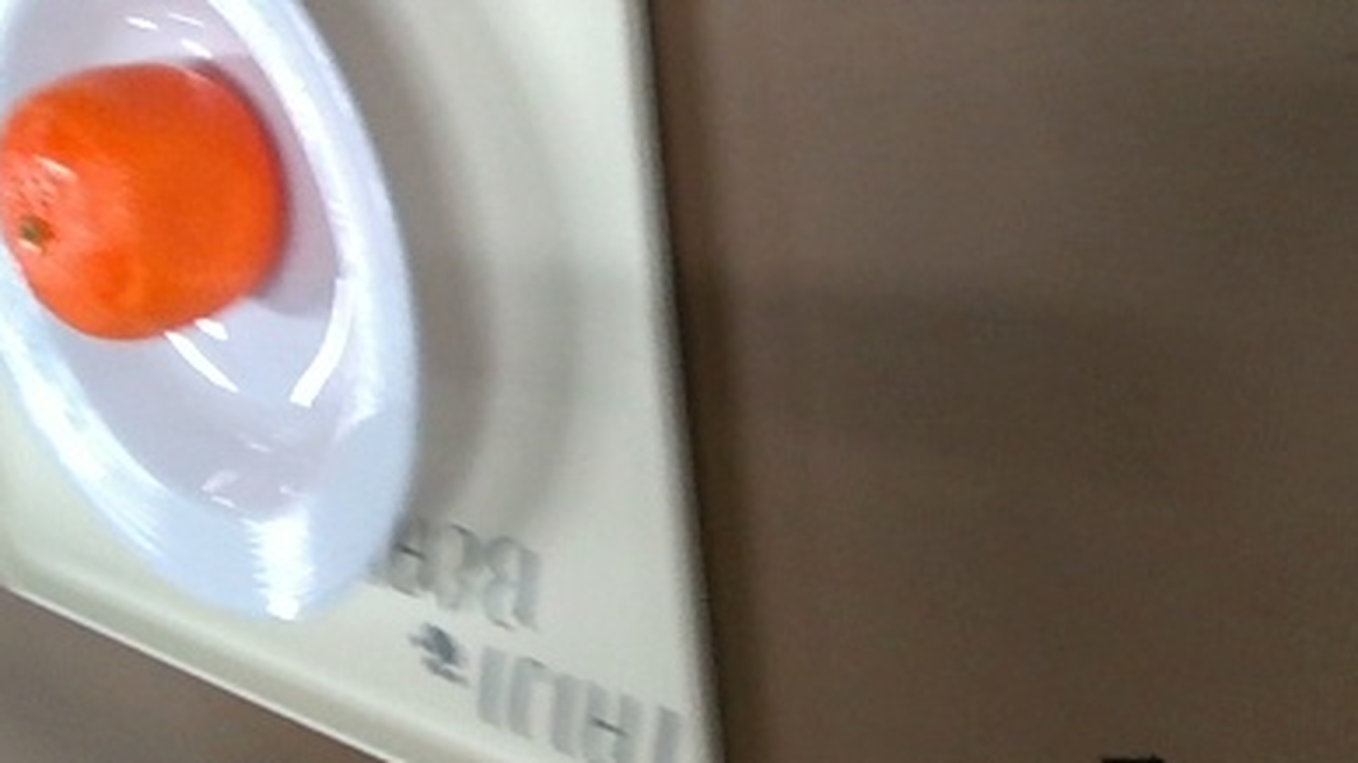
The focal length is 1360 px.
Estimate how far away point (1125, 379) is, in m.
0.259
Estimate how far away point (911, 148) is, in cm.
27.1
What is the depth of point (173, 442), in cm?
42.8
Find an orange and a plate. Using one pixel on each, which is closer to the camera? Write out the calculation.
Orange: at (138, 197), depth ~ 34.6 cm
Plate: at (288, 495), depth ~ 39.8 cm
Depths: 34.6 < 39.8
Closer: orange
